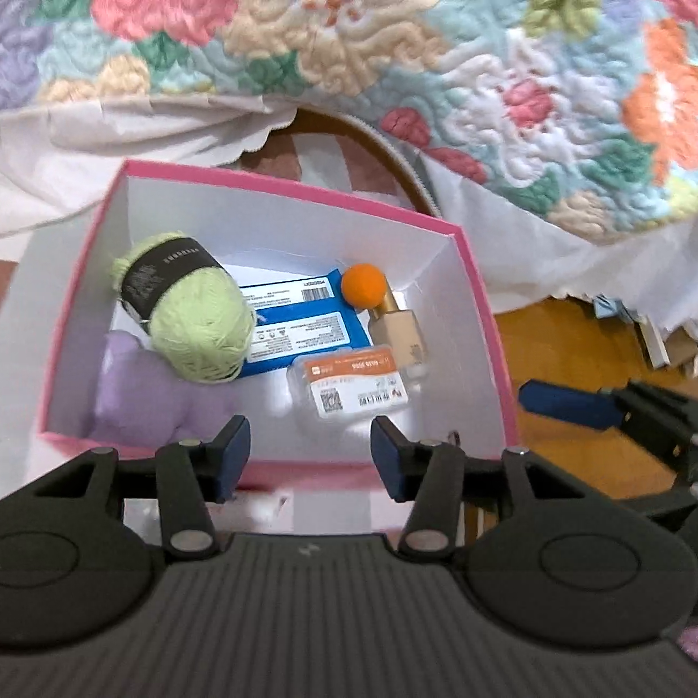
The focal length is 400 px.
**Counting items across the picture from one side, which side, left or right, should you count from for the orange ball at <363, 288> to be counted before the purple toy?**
right

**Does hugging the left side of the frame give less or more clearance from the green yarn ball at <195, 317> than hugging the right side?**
less

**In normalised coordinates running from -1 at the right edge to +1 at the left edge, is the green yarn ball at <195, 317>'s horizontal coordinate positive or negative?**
positive

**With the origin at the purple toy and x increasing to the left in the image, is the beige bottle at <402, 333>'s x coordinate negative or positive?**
negative

